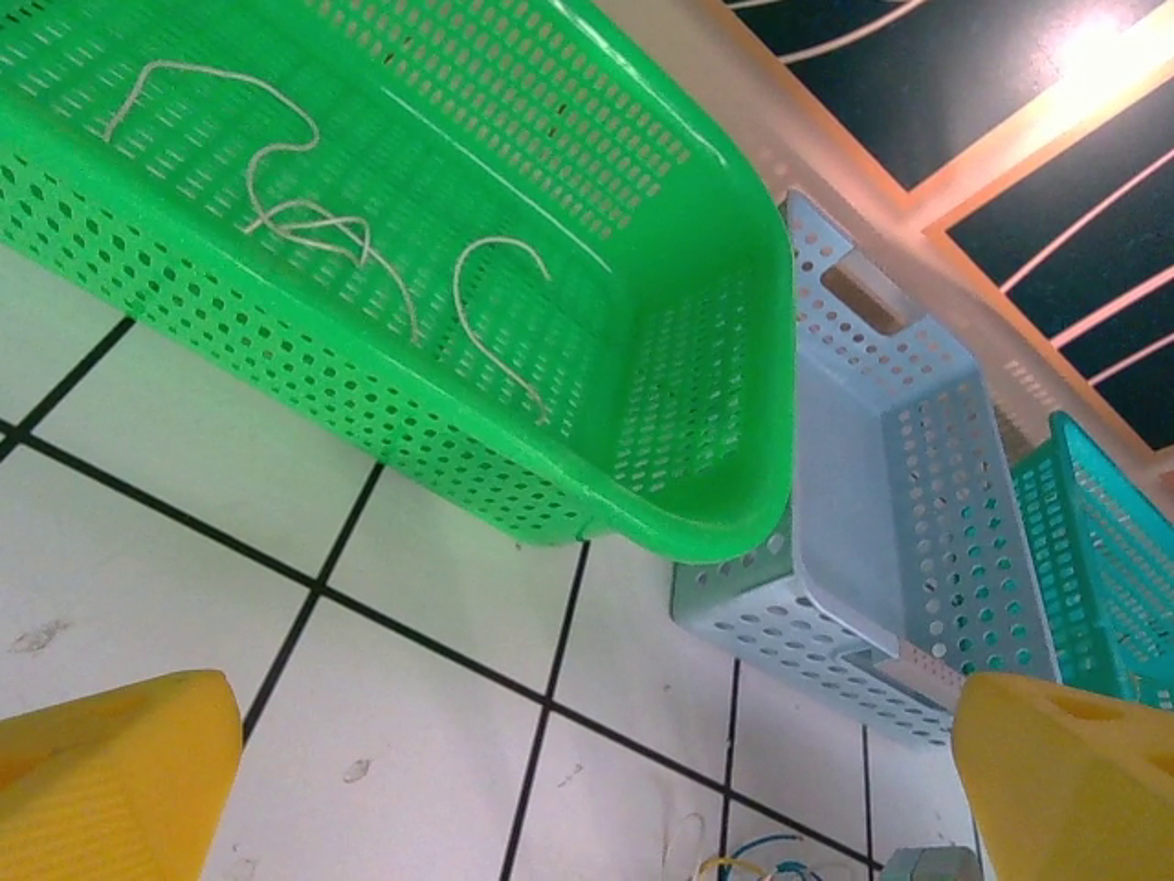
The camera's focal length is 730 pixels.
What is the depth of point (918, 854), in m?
0.22
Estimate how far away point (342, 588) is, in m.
0.25
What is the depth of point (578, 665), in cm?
30.0
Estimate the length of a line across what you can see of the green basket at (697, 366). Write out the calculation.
Real span: about 29.7 cm
Edges: (72, 281), (791, 281)
Apparent span = 791 - 72 = 719 px
